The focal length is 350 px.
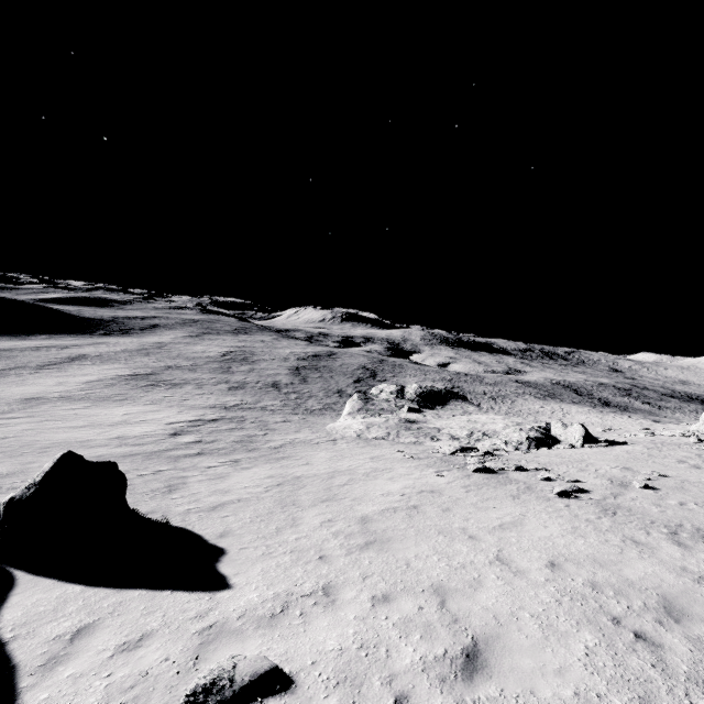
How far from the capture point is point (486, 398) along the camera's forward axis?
7075cm

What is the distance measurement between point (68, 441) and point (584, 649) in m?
27.3

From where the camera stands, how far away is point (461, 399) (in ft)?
168

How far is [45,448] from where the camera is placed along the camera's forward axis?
66.8 feet

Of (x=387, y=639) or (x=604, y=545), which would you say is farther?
(x=604, y=545)

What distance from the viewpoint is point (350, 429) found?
3388 centimetres

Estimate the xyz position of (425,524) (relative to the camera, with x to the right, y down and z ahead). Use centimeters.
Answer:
(219, 515, 1054)

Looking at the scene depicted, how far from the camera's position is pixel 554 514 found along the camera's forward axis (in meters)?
11.3

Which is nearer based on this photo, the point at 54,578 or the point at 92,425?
the point at 54,578

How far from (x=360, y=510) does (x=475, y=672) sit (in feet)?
23.2

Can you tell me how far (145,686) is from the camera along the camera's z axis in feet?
15.3

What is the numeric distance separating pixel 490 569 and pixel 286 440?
69.1 ft

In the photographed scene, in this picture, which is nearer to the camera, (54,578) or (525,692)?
(525,692)

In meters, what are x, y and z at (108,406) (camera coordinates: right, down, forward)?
(-26.02, 5.82, 37.59)

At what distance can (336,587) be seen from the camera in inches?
277

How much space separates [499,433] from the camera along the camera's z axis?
101ft

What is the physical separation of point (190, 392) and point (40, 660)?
49.3 meters

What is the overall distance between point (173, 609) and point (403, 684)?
14.0 feet

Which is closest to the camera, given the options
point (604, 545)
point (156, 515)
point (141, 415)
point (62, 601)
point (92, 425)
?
point (62, 601)

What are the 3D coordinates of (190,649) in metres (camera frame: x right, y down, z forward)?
(-2.44, 4.51, 5.34)

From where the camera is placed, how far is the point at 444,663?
500 cm

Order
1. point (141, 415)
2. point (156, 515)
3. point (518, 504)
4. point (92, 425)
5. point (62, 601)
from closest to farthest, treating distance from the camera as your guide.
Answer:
point (62, 601) < point (156, 515) < point (518, 504) < point (92, 425) < point (141, 415)

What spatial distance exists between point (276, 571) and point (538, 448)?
26.1 metres
